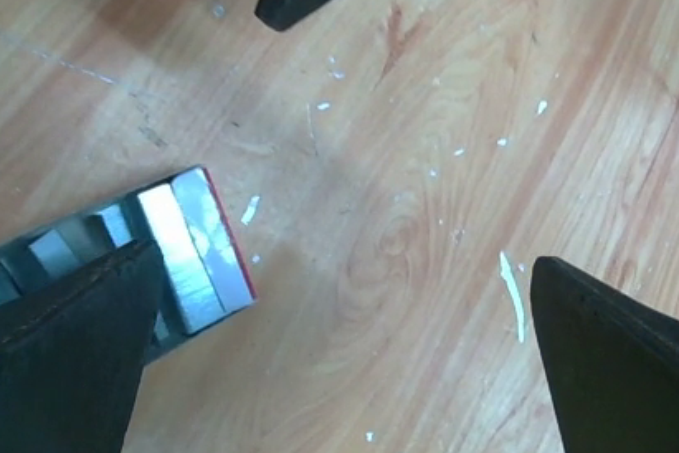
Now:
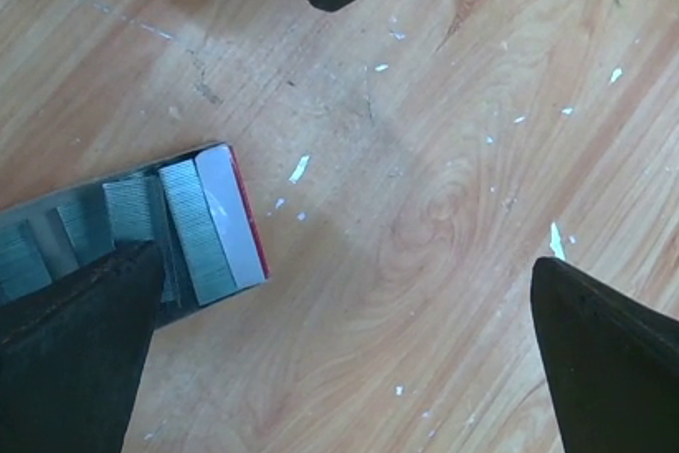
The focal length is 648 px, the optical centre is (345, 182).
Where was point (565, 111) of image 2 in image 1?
[500, 142]
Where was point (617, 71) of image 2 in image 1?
[542, 104]
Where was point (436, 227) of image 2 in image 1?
[391, 262]
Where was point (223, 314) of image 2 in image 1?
[182, 368]
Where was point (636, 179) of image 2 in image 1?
[573, 205]
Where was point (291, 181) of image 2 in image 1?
[243, 222]
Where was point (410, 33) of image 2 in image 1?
[348, 73]
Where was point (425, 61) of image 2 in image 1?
[365, 99]
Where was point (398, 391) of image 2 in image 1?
[369, 437]
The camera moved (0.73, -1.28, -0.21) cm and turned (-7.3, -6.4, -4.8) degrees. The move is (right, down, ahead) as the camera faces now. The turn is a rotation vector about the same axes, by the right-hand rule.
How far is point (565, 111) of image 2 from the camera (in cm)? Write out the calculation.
Match in image 1: (500, 142)
Lens distortion: small
With the camera's turn undone = (500, 142) rotated by (7.3, 6.4, 4.8) degrees = (589, 72)
Shift in y = 72 - 111 = -39 px
Pixels from centre = 72 - 182 = -110 px
Depth = (focal length * move down - pixels from centre * move ahead) / shift = (648 * (-1.28) - (-110) * (-0.21)) / (-39) = (-829.44 - 23.1) / (-39) = -852.54 / (-39) = 21.9 cm
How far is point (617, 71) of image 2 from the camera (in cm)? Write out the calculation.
Match in image 1: (542, 104)
Lens distortion: small
With the camera's turn undone = (542, 104) rotated by (7.3, 6.4, 4.8) degrees = (640, 34)
Shift in y = 34 - 71 = -37 px
Pixels from centre = 34 - 182 = -148 px
Depth = (focal length * move down - pixels from centre * move ahead) / shift = (648 * (-1.28) - (-148) * (-0.21)) / (-37) = (-829.44 - 31.08) / (-37) = -860.52 / (-37) = 23.3 cm
